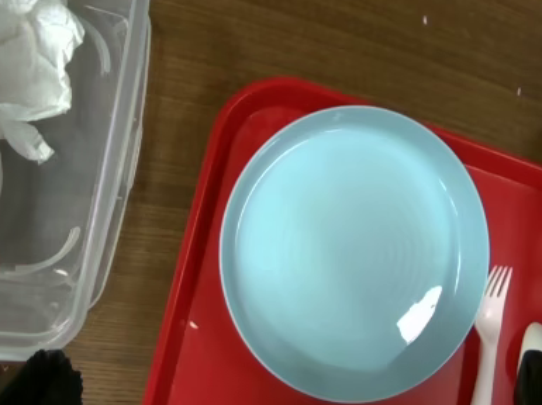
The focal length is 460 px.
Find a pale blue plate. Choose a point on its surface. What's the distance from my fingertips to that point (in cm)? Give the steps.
Where the fingertips would meet: at (293, 375), depth ≈ 9.5 cm
Pale blue plate: at (355, 239), depth ≈ 30.4 cm
Ahead = object depth - fingertip depth = 30.4 - 9.5 = 20.9 cm
Right of the fingertips ≈ 3.9 cm
Down from the fingertips ≈ -1.6 cm
Distance = sqrt(ahead^2 + right^2 + down^2) = sqrt(20.9^2 + 3.9^2 + (-1.6)^2) = 21.3 cm
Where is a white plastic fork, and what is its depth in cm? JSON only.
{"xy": [496, 290], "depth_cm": 33.2}
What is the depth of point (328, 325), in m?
0.295
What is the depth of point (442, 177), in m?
0.314
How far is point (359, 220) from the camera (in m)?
0.305
